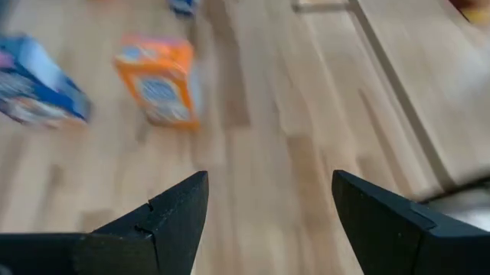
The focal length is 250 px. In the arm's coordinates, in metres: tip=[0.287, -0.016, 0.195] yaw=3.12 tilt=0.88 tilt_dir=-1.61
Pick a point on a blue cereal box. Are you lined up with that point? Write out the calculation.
Blue cereal box: at (43, 100)
Going straight down, the gripper lands at: (254, 241)
Error right in the image ≈ -0.250 m
Error up in the image ≈ 0.142 m
Image right, in the arm's axes = (cos(yaw), sin(yaw)) = (cos(3.12), sin(3.12)) = (-1.000, 0.022)
Image up, in the arm's axes = (-sin(yaw), cos(yaw)) = (-0.022, -1.000)
Move = error right · image right + error up · image up = -0.250 · (-1.000, 0.022) + 0.142 · (-0.022, -1.000) = (0.247, -0.147) m
Goal = tip + move = (0.287, -0.016) + (0.247, -0.147) = (0.534, -0.163) m
Distance to move = √(0.247² + (-0.147)²) = 0.287 m
Lined up (within 0.02 m)? 0.287 ≥ 0.02, so no
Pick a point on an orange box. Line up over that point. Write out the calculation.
Orange box: at (154, 61)
Going straight down, the gripper lands at: (254, 241)
Error right in the image ≈ -0.104 m
Error up in the image ≈ 0.150 m
Image right, in the arm's axes = (cos(yaw), sin(yaw)) = (cos(3.12), sin(3.12)) = (-1.000, 0.022)
Image up, in the arm's axes = (-sin(yaw), cos(yaw)) = (-0.022, -1.000)
Move = error right · image right + error up · image up = -0.104 · (-1.000, 0.022) + 0.150 · (-0.022, -1.000) = (0.101, -0.152) m
Goal = tip + move = (0.287, -0.016) + (0.101, -0.152) = (0.388, -0.168) m
Distance to move = √(0.101² + (-0.152)²) = 0.182 m
Lined up before moving (within 0.02 m)? 0.182 ≥ 0.02, so no
